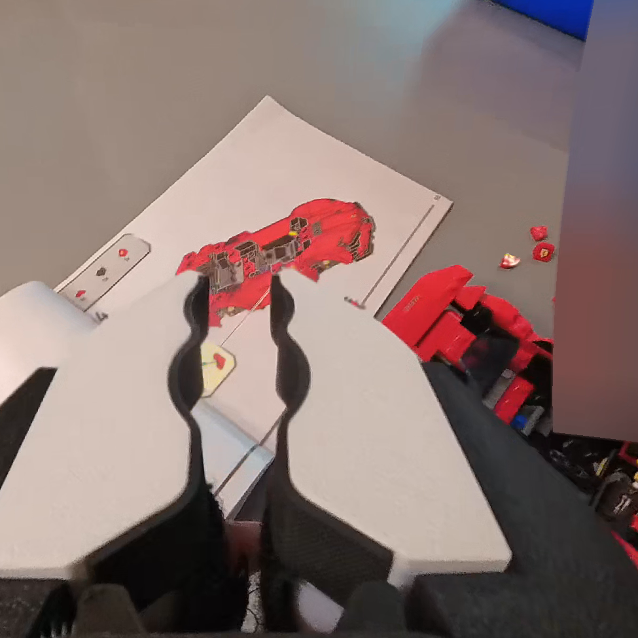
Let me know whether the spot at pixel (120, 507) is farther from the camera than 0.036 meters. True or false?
True.
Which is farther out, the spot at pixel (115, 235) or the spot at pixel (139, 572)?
The spot at pixel (115, 235).
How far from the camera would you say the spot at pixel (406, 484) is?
0.076 meters.
